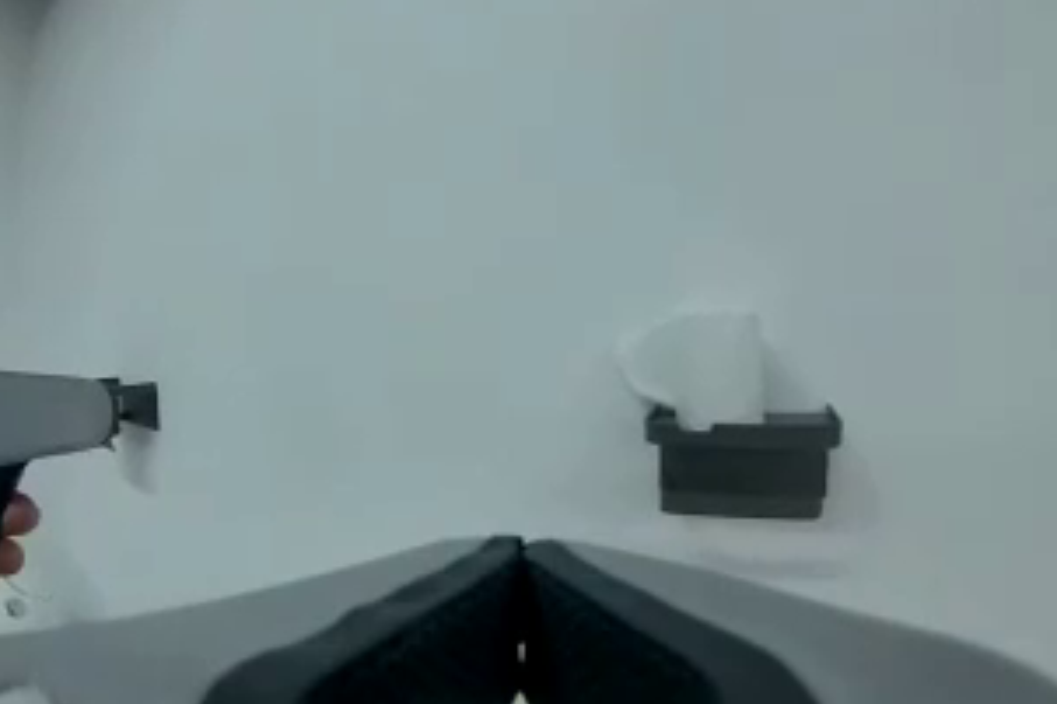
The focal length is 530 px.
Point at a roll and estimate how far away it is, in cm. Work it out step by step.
Location: (705, 366)
Opposite edges: (689, 309), (698, 428)
Size in the image = √((698 - 689)² + (428 - 309)²) = 119 px
Physical size ≈ 11.3 cm
Depth = focal length · physical size / size in the image = 530 · 11.3 / 119 = 50.3 cm
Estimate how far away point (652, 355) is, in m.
0.552
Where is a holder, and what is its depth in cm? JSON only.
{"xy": [750, 464], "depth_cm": 47.6}
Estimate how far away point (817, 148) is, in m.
0.492
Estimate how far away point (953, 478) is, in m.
0.412
